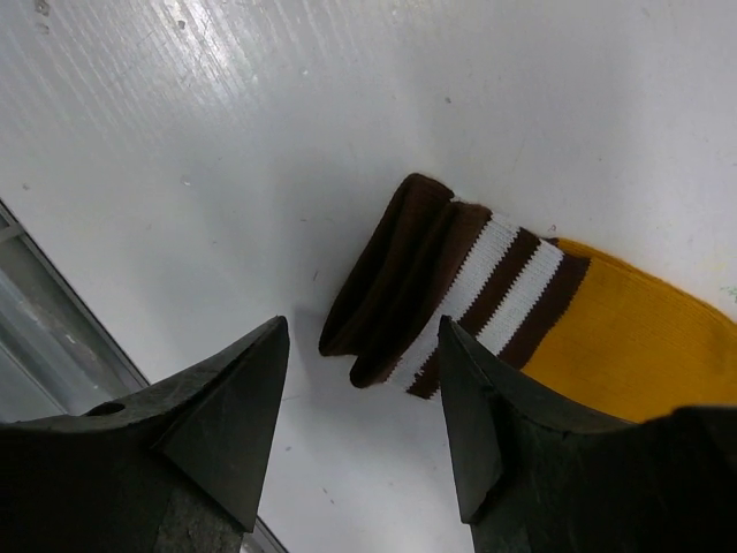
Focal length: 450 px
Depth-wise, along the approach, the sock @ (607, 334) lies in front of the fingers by 0.9 cm.
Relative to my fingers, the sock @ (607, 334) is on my right.
